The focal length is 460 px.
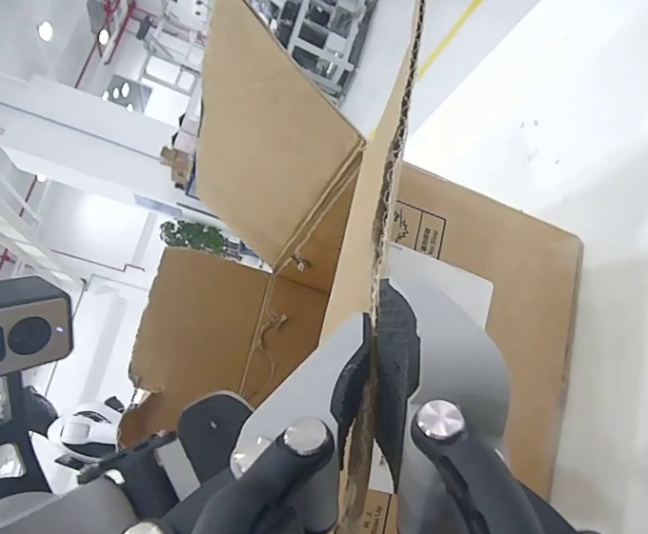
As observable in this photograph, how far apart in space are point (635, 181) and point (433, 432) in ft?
0.829

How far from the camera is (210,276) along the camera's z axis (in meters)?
0.457

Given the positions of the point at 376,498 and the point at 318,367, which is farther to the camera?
the point at 376,498

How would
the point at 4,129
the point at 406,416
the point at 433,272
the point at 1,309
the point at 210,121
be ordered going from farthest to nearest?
the point at 4,129 > the point at 210,121 > the point at 433,272 > the point at 1,309 > the point at 406,416

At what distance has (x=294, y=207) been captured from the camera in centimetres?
40.4

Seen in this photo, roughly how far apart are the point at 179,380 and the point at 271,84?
277mm

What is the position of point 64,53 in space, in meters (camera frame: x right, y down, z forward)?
(-3.290, -2.694, 6.348)

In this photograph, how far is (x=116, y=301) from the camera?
22.415 feet

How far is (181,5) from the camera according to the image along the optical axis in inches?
224.14

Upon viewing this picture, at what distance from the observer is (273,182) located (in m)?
0.396

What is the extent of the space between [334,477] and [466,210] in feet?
0.647

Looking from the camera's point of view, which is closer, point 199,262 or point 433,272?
point 433,272

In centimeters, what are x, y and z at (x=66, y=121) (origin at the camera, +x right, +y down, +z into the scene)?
(-279.5, -156.8, 541.0)

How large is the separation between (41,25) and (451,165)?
6.751m

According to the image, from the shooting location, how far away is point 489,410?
0.284 feet

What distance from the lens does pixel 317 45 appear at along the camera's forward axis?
4.839 m

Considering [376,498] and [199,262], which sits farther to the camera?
[199,262]

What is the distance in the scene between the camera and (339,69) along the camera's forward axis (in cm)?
478.5

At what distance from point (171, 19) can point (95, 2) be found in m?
1.636

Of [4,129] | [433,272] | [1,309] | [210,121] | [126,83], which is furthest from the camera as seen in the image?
[126,83]

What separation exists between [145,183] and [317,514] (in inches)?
236.23

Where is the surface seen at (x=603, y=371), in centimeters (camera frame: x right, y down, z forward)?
(15.4, 5.7, 23.0)

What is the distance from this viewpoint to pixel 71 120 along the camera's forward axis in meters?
5.432
